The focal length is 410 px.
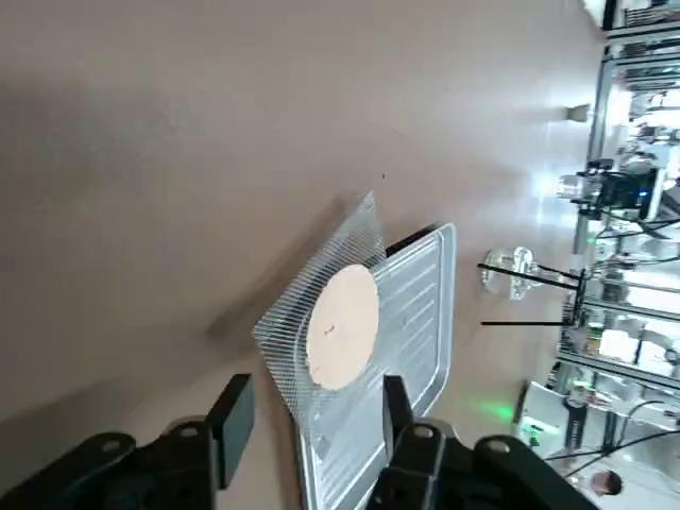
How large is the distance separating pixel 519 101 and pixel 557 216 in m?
0.615

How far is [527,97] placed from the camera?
64.4 cm

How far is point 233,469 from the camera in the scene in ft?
0.399

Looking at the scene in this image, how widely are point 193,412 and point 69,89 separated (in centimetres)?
14.5

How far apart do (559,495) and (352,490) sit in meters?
0.297

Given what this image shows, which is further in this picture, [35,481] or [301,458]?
[301,458]

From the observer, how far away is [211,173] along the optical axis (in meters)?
0.185

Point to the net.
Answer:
(300, 308)

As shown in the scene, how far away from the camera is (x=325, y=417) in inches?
11.35

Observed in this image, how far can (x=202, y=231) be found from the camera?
0.185 metres

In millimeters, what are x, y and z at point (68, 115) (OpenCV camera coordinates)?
(-90, -48, 135)

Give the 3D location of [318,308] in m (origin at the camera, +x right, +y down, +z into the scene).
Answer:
(-0.014, 0.028, 0.246)

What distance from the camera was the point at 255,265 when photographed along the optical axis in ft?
0.708

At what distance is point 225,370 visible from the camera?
0.210m

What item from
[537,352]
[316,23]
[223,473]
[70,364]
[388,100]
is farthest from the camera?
[537,352]

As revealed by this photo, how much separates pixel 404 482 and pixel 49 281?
0.427ft

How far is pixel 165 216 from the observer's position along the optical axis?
0.169 meters
